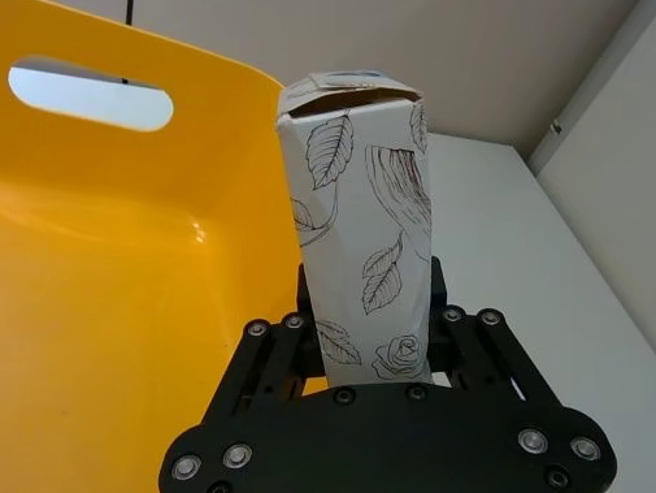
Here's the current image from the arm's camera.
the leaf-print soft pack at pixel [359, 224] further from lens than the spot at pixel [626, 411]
no

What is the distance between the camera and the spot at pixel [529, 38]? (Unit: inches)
19.3in

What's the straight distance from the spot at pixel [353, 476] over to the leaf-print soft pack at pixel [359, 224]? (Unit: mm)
55mm

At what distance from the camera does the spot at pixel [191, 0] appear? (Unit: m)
0.405m

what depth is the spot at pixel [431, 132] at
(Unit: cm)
56.9cm

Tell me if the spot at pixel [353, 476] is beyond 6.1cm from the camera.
yes

